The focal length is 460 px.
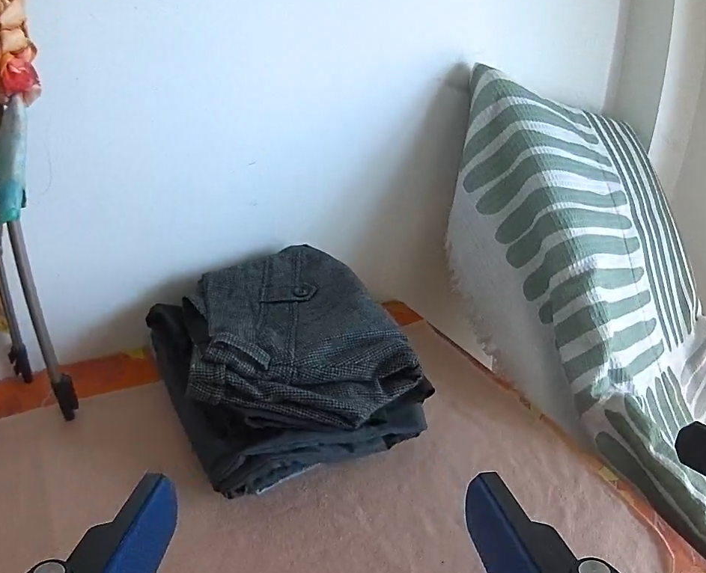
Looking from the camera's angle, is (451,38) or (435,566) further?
(451,38)

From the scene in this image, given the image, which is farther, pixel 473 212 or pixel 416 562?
pixel 473 212

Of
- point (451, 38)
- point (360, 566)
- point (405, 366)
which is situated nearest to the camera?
point (360, 566)

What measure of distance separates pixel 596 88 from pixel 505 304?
0.62 metres

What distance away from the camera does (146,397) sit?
0.47m

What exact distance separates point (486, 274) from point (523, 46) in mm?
427

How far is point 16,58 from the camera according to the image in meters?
0.25

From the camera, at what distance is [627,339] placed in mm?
607

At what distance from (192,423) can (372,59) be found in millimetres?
491

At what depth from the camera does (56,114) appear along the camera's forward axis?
378 millimetres

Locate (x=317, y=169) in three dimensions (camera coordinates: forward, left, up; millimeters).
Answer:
(592, 44, 155)

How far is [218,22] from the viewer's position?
0.43 m

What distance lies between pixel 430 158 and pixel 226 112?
0.33m

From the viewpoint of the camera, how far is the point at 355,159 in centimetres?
61.9

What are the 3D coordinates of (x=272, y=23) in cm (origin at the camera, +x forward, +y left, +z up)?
(46.6, 8.5, 30.9)

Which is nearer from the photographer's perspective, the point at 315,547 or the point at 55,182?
the point at 315,547

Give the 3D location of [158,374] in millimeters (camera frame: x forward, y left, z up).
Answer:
(504, 230, -100)

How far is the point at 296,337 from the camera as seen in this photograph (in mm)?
427

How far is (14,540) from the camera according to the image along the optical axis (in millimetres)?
266

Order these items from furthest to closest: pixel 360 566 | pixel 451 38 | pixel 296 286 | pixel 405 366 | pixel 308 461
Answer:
pixel 451 38
pixel 296 286
pixel 405 366
pixel 308 461
pixel 360 566

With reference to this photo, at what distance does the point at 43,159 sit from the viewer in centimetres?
38.8

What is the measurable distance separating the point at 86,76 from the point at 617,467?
0.76m

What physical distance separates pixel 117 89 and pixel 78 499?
407 millimetres
